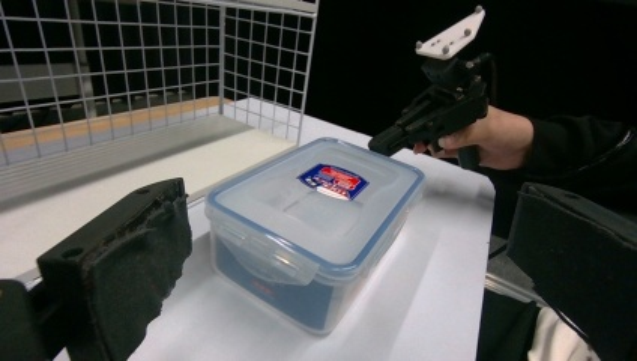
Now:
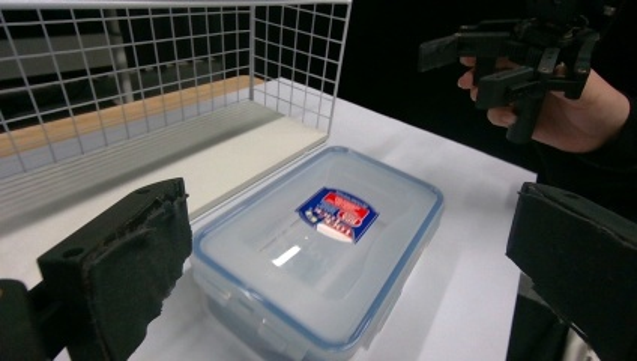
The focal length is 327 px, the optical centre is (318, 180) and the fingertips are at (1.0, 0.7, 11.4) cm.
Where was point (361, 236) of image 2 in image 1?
[355, 196]
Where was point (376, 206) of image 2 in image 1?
[366, 177]
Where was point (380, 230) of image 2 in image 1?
[372, 193]
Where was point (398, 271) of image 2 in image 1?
[390, 220]
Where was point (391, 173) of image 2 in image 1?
[376, 157]
